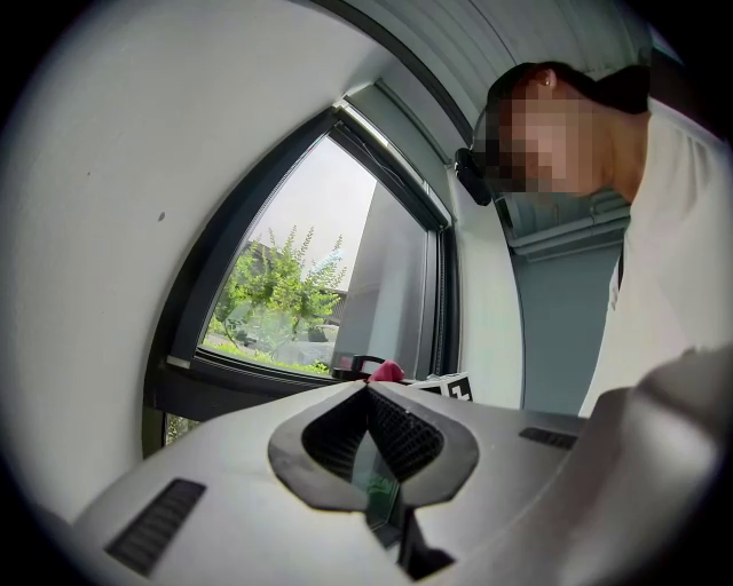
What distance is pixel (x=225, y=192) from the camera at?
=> That's 0.174 metres.
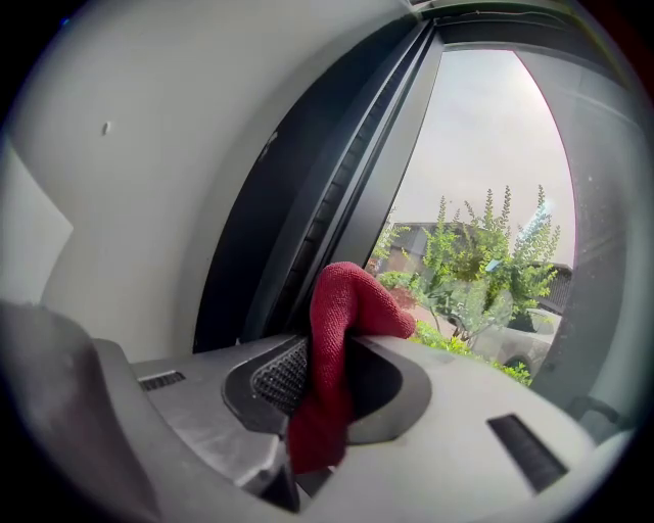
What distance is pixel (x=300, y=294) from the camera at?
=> That's 0.104 metres.
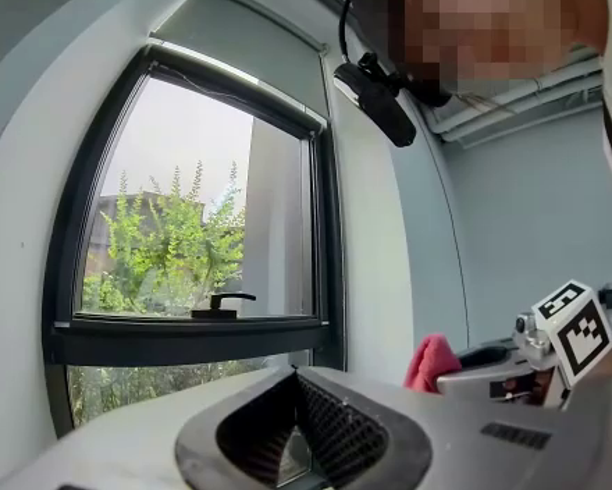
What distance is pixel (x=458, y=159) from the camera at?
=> That's 1.659 metres.
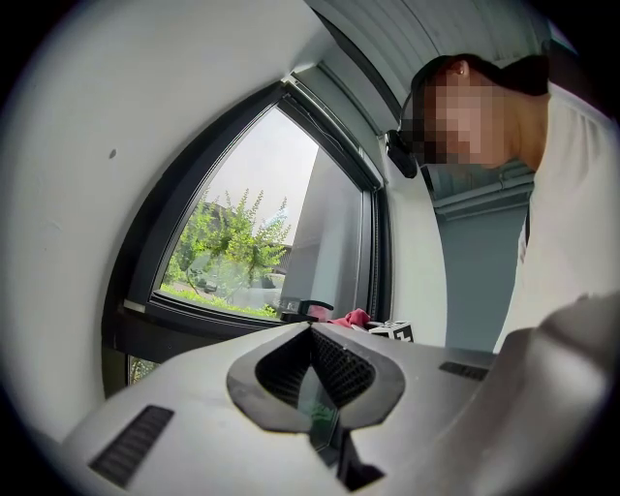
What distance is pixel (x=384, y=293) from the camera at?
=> That's 0.565 metres.
